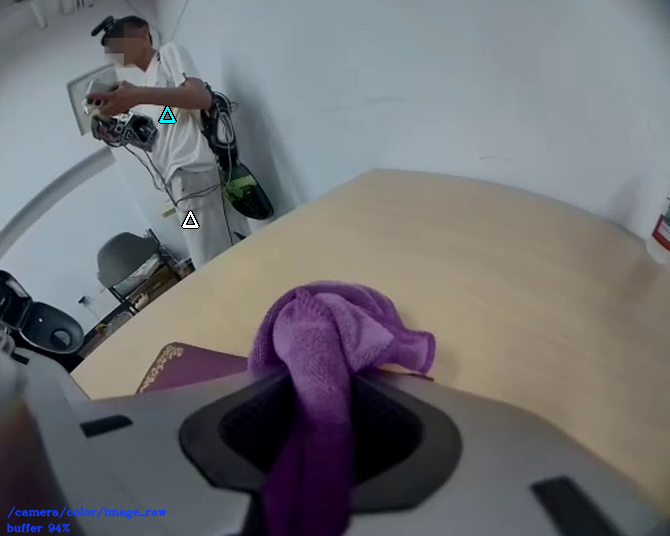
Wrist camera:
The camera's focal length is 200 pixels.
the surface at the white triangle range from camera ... 680 millimeters
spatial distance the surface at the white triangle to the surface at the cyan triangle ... 456 millimeters
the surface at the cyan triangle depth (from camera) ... 488 millimeters
